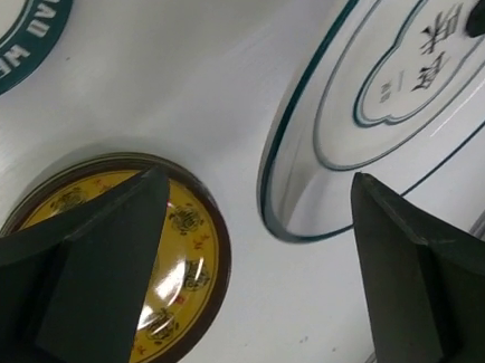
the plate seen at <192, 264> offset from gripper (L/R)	left: 53 mm
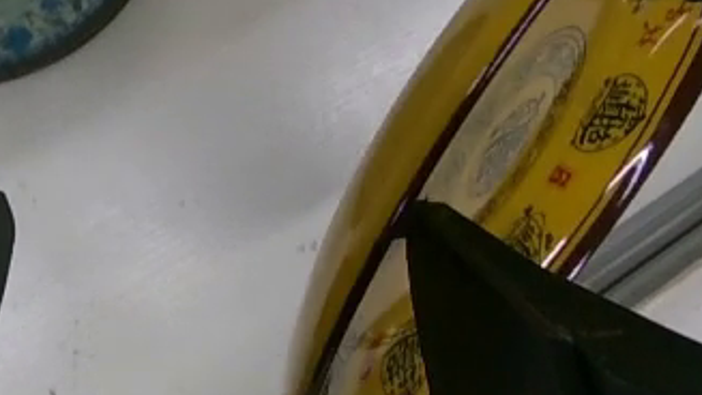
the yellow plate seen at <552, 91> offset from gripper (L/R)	right: 77 mm
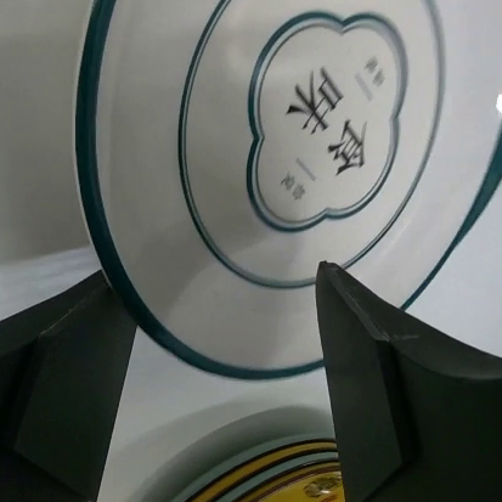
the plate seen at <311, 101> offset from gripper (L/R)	right: 28 mm
